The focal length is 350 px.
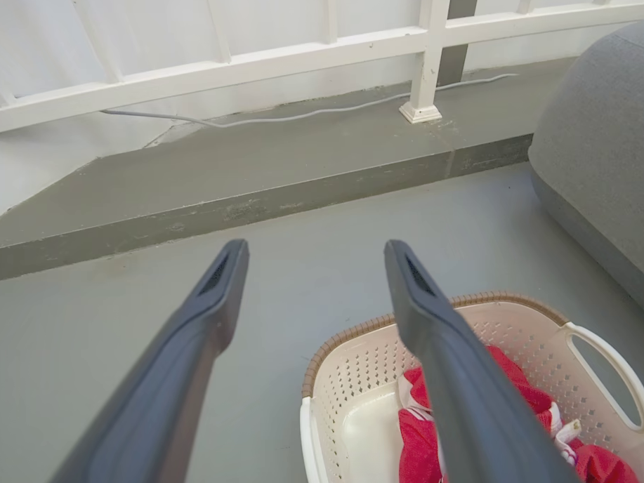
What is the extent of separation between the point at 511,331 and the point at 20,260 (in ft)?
2.641

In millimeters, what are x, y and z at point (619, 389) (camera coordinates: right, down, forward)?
(385, 192, 448)

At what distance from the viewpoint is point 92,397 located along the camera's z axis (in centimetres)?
46.4

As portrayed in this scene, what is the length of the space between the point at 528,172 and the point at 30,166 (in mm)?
1033

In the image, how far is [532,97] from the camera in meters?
0.814

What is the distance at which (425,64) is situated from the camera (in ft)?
2.243

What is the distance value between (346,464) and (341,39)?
0.672 m

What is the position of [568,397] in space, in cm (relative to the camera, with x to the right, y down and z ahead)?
(26.3, 16.7, 37.2)

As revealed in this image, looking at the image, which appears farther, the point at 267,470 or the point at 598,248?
the point at 598,248

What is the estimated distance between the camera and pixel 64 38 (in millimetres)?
603

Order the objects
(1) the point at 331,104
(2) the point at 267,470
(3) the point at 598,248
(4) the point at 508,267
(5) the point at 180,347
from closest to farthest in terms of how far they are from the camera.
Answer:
(5) the point at 180,347, (2) the point at 267,470, (3) the point at 598,248, (4) the point at 508,267, (1) the point at 331,104

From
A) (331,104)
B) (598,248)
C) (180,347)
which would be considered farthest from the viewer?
(331,104)

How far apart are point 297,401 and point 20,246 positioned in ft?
1.843

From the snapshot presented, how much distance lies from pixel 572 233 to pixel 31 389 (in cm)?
87.1

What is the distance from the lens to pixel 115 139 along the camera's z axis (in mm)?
751

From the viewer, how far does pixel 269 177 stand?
65.7cm

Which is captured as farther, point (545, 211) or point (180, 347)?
point (545, 211)

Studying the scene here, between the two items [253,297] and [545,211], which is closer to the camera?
[253,297]

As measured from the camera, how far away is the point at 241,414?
44.6 centimetres

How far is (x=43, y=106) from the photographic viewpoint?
543 mm

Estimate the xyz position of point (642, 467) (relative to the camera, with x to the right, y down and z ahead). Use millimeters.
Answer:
(274, 194, 291)

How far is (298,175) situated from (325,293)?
23.6 cm

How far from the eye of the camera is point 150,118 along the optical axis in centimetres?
76.6
